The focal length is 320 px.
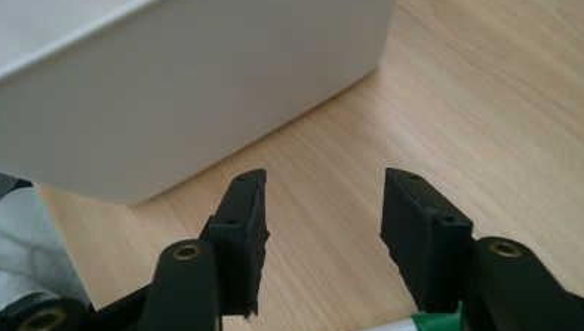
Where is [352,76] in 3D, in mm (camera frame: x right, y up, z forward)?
(43, 64, 231)

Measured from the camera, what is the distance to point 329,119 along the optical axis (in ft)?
0.812

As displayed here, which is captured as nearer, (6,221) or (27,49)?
(27,49)

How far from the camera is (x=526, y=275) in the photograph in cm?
5.9

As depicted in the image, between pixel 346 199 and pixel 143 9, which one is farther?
pixel 346 199

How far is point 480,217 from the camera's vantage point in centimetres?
21.0

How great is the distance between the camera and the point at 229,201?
84mm

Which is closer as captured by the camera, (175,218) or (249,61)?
(249,61)

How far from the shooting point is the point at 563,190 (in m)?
0.208

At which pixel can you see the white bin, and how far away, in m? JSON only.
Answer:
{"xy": [191, 97], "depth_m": 0.160}

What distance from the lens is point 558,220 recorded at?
20.3 centimetres

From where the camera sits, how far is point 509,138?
224 millimetres

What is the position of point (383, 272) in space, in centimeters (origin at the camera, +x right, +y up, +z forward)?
(5.9, -6.9, 20.7)

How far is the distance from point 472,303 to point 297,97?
0.553 feet

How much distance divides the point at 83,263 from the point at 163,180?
0.093 metres

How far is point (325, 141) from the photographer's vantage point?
242 mm

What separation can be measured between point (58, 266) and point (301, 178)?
252mm

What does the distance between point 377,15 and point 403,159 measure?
0.321ft
